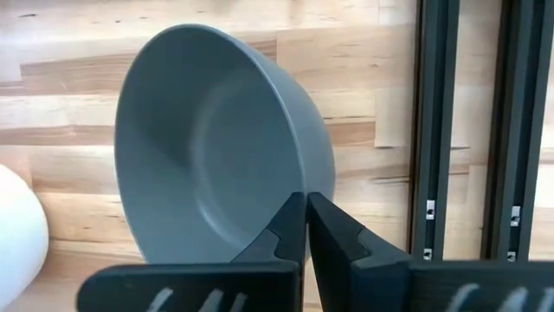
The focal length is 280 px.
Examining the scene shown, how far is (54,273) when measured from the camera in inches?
10.45

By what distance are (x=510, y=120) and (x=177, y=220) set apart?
22.4 centimetres

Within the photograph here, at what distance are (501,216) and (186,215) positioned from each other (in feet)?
0.69

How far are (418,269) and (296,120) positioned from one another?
0.258ft

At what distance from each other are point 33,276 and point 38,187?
0.08m

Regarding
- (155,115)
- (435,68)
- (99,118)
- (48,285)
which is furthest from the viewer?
(48,285)

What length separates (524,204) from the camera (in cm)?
18.9

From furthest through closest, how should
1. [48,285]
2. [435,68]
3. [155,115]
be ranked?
1. [48,285]
2. [435,68]
3. [155,115]

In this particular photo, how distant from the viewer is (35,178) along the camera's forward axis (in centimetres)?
25.5

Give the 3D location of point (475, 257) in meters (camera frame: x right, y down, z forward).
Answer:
(0.149, 0.078, 0.214)

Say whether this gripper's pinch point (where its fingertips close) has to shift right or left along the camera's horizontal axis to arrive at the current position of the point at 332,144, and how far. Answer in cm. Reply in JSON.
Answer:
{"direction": "right", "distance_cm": 2.9}

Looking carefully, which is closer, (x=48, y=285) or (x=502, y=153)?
(x=502, y=153)

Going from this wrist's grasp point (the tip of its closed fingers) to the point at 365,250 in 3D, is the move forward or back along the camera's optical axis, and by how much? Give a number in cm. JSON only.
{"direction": "back", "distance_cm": 4.7}

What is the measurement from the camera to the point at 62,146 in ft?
0.81

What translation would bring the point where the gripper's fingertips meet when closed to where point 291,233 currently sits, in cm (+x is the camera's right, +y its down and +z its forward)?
(-0.8, 0.1, -3.8)

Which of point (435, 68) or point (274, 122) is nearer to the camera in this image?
point (274, 122)

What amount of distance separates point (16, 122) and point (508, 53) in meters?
0.40

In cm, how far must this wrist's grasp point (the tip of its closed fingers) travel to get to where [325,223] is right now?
3.2

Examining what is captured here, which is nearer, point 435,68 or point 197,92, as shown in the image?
point 197,92

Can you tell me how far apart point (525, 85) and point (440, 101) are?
5.3 centimetres

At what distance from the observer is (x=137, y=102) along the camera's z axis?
15.4 cm

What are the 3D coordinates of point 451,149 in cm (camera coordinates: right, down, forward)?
(12.5, -0.6, 20.6)

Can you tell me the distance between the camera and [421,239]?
0.20 metres

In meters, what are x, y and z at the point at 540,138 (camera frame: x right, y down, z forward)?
(0.171, -0.012, 0.184)

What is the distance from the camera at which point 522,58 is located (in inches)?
7.11

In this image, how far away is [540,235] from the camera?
0.676 feet

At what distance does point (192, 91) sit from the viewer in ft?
0.53
